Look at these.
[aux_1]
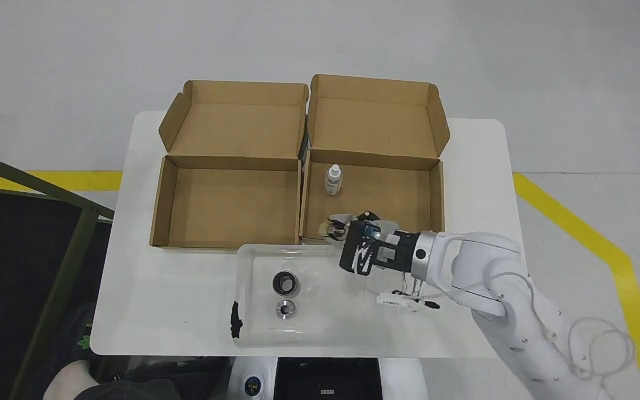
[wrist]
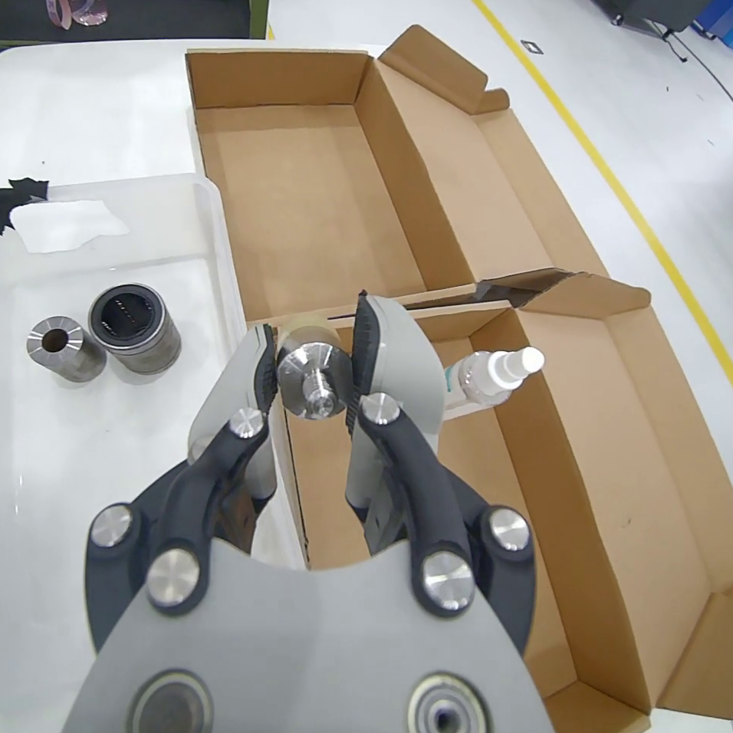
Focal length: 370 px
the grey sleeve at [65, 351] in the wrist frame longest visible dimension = 2.3 inches
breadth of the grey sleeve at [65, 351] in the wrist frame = 1.4 inches
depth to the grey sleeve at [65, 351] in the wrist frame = 10.0 inches
